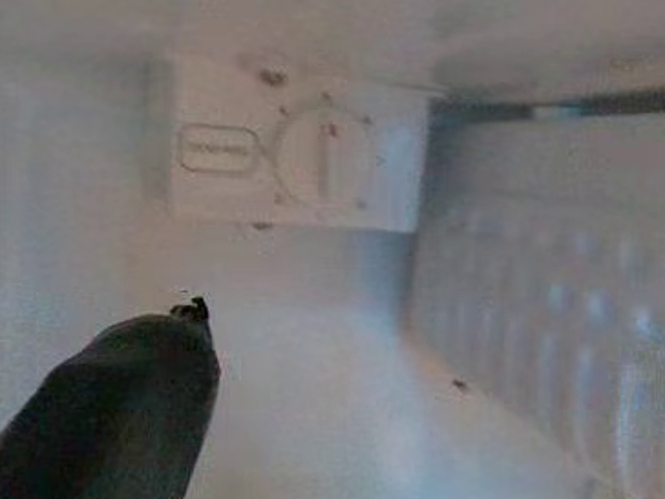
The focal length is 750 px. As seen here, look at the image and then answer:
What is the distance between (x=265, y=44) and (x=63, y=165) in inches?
4.42

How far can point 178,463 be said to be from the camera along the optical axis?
0.087m

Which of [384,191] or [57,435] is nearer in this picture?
[57,435]

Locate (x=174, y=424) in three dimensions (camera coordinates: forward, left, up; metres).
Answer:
(0.084, 0.017, -0.019)

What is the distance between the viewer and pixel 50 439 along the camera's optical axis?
0.068 m

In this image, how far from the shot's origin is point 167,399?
8.1 centimetres

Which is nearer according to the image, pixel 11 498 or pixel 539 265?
pixel 11 498

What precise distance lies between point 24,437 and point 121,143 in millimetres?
231

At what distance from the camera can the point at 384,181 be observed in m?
0.261

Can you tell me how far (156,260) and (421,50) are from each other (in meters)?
0.147

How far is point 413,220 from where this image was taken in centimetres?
26.8

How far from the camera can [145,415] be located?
75 millimetres

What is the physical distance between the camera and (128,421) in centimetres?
7.1

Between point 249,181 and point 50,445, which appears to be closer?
point 50,445

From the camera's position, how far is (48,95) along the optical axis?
0.281 meters

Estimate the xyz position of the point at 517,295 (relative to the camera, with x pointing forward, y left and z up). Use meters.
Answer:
(0.239, -0.060, -0.015)

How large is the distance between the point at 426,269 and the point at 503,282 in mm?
56

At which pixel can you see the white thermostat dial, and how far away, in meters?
(295, 163), 0.251 meters
